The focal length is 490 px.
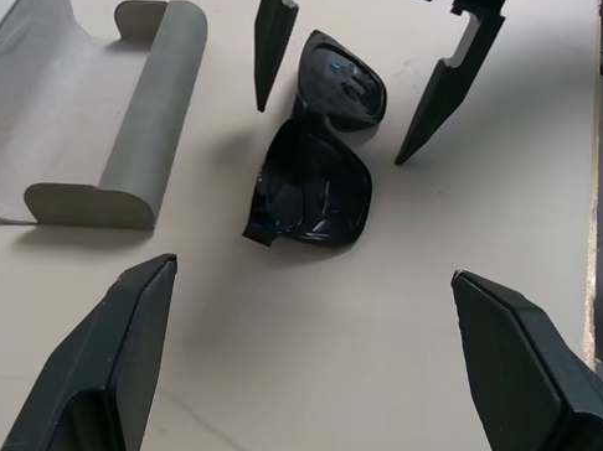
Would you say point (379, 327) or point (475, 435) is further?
point (379, 327)

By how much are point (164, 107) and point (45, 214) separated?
7.8 centimetres

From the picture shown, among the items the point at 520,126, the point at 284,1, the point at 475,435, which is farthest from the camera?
the point at 520,126

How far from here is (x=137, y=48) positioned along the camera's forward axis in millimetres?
310

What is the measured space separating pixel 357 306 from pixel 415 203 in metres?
0.065

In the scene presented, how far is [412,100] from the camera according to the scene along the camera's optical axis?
0.945 feet

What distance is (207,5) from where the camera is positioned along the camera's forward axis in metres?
0.347

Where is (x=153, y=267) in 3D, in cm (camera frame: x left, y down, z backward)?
(3.5, 1.0, -11.3)

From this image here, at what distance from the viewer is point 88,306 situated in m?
0.199

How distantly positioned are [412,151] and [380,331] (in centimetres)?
10.0

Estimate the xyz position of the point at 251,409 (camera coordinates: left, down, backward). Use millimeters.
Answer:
(19, 68, -176)

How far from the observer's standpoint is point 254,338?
0.194 metres

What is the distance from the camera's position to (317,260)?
218 millimetres

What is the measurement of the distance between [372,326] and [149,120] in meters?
0.142

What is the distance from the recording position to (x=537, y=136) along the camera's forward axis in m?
0.272

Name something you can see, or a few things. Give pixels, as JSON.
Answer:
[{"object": "grey glasses case", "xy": [61, 128]}]

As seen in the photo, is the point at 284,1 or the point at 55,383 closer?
the point at 55,383

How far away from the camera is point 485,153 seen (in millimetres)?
263
